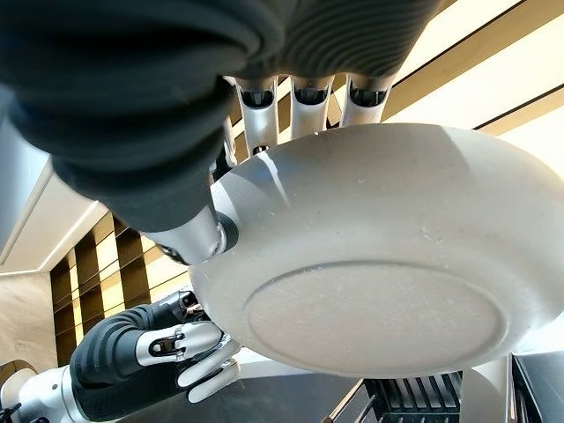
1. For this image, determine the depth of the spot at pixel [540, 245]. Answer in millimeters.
Approximately 91 mm.
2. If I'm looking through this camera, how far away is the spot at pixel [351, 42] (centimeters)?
Somewhere near 6.8 cm.
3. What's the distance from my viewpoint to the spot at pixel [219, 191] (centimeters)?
Depth: 10.6 cm.
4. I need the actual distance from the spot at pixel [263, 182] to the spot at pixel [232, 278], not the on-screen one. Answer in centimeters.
Looks like 4.4 cm.
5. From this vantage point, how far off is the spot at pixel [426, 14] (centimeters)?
The depth is 6.0 cm.
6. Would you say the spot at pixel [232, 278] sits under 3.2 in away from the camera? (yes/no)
no
